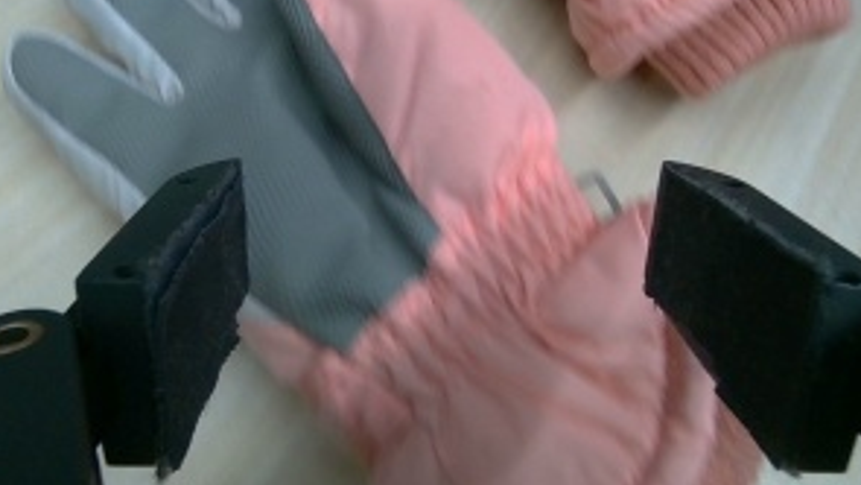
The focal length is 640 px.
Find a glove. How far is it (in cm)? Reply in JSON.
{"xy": [450, 317], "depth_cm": 12.8}
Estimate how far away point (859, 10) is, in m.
0.233
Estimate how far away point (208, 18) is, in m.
0.174
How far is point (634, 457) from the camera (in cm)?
11.4
